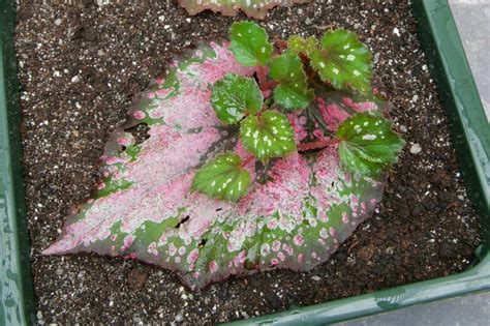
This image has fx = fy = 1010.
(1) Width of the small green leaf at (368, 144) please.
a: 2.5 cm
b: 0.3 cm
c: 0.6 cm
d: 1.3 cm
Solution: a
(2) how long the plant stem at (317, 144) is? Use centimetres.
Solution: 1.8 cm
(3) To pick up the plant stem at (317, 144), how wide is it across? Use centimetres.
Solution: 0.3 cm
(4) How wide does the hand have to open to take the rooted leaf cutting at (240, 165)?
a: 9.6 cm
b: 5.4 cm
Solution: a
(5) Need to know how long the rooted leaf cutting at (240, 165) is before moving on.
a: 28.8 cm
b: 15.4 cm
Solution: b
